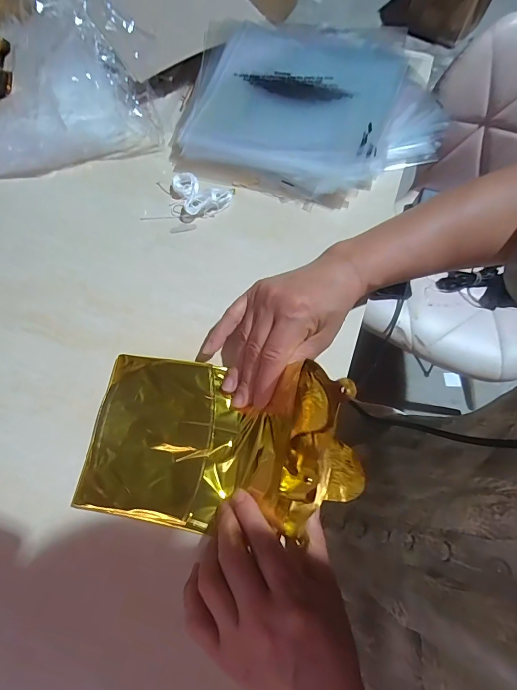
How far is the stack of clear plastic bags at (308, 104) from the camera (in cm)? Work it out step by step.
Edges: (179, 120), (447, 120)
True span ≈ 31.3 cm
Span in the image = 447 − 179 = 268 px
Focal length ≈ 360 px
Distance = focal length × true span / span in the image = 360 × 31.3 / 268 = 42.0 cm
